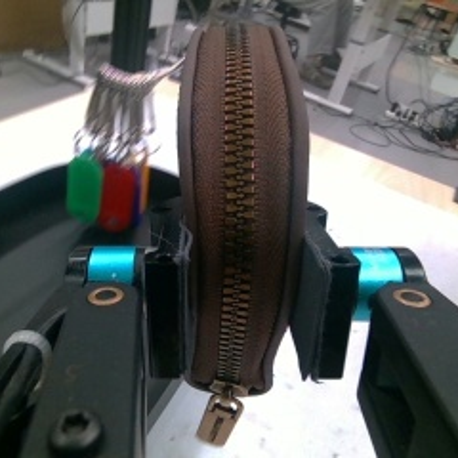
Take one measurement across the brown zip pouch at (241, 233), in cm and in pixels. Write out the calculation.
True span ~ 2.3 cm
Endpoints: (191, 233), (302, 233)
Span in the image = 302 - 191 = 111 px
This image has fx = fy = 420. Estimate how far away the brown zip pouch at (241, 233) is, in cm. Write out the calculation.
Depth = focal length * true span / span in the image = 420 * 2.3 / 111 = 8.7 cm
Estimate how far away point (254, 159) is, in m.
0.08
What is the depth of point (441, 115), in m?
2.55
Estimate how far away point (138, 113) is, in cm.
23.7
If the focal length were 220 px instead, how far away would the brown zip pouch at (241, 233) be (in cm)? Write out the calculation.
Depth = focal length * true span / span in the image = 220 * 2.3 / 111 = 4.6 cm
